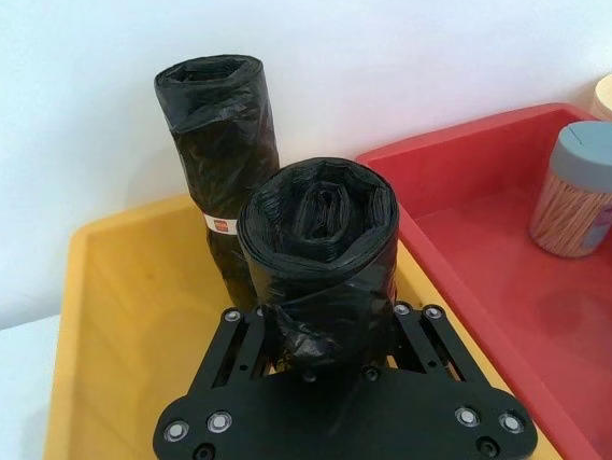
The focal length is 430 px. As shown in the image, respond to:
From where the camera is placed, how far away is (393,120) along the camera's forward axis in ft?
0.975

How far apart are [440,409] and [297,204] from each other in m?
0.072

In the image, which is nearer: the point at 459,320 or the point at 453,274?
the point at 459,320

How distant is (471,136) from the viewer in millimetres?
308

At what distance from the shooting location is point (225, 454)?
95 mm

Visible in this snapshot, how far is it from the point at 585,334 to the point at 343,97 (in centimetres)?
20.9

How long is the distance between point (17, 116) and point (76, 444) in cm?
17.1

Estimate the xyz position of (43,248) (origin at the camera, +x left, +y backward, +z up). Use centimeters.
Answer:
(17.7, -28.7, -1.2)

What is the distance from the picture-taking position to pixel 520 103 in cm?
32.8

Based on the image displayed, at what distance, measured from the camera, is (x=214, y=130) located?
0.593 feet

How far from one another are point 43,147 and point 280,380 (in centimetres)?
21.4

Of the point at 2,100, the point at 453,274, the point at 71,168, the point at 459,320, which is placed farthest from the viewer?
the point at 71,168

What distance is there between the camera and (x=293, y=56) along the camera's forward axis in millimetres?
246

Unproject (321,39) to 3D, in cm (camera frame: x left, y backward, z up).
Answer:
(-0.9, -24.5, 11.0)

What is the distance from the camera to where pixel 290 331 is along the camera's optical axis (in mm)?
128

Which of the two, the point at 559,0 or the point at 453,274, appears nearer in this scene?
the point at 453,274

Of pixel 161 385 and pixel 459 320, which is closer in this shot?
pixel 459 320

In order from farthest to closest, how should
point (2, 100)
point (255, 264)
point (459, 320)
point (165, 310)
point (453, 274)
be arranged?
point (165, 310) > point (2, 100) > point (453, 274) > point (459, 320) > point (255, 264)

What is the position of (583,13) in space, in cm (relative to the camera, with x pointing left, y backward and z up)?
(-19.7, -29.5, 15.4)

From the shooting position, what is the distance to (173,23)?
219 millimetres

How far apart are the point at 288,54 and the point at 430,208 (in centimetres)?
16.7

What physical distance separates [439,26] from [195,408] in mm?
262

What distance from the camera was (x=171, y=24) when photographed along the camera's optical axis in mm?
219
